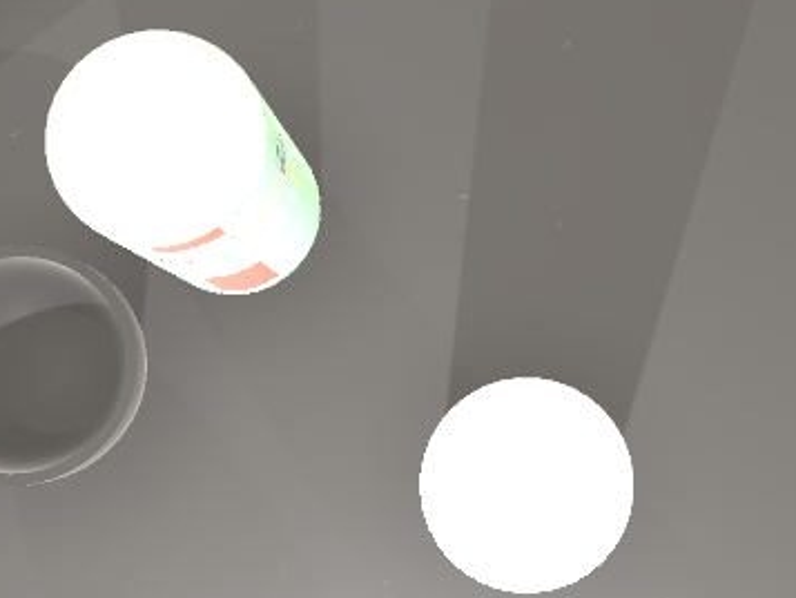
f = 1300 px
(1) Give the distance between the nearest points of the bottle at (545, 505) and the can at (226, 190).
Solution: About 3 in.
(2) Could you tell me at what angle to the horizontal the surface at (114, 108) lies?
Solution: About 0°.
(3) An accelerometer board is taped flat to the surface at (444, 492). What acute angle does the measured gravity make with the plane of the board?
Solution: About 31°.
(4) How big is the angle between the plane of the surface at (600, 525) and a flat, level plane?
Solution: About 59°.
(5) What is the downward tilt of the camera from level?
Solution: About 81°.
